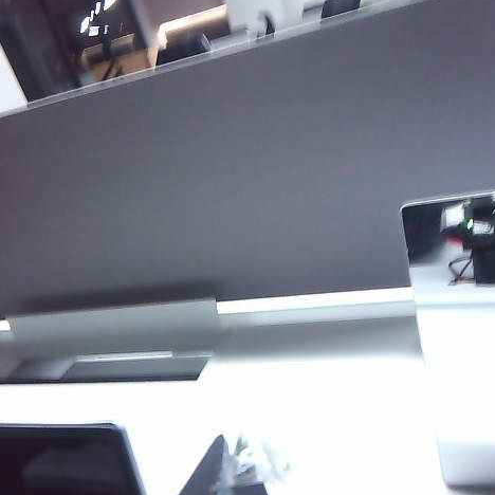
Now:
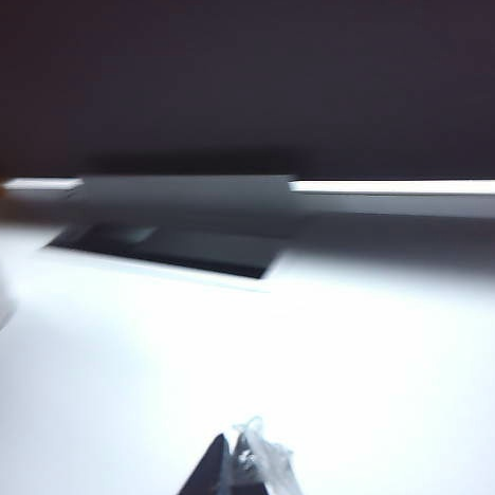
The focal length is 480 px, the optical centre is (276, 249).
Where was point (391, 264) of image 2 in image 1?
[295, 357]
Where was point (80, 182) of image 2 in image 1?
[5, 323]
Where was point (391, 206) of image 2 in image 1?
[289, 317]
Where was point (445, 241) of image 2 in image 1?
[330, 337]
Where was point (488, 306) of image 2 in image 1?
[363, 375]
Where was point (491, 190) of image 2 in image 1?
[354, 300]
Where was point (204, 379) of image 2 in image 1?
[163, 463]
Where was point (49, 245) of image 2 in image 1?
out of view
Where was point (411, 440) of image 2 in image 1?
[327, 468]
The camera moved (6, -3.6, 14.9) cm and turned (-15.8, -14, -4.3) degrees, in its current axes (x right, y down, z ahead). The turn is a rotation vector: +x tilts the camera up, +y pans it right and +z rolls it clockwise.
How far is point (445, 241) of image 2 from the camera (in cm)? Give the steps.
Same point in image 1: (330, 337)
Lens distortion: small
With the camera's turn undone = (330, 337) rotated by (15.8, 14, 4.3) degrees = (452, 213)
Disparity in y = 213 - 241 = -28 px
Pixels from centre = 213 - 249 = -36 px
Depth = (focal length * move down - pixels from centre * move ahead) / disparity = (480 * (-3.6) - (-36) * 14.9) / (-28) = (-1728 - (-536.4)) / (-28) = -1191.6 / (-28) = 42.6 cm
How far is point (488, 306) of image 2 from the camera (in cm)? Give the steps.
Same point in image 1: (363, 375)
Lens distortion: small
With the camera's turn undone = (363, 375) rotated by (15.8, 14, 4.3) degrees = (482, 254)
Disparity in y = 254 - 306 = -52 px
Pixels from centre = 254 - 249 = 5 px
Depth = (focal length * move down - pixels from centre * move ahead) / disparity = (480 * (-3.6) - 5 * 14.9) / (-52) = (-1728 - 74.5) / (-52) = -1802.5 / (-52) = 34.7 cm
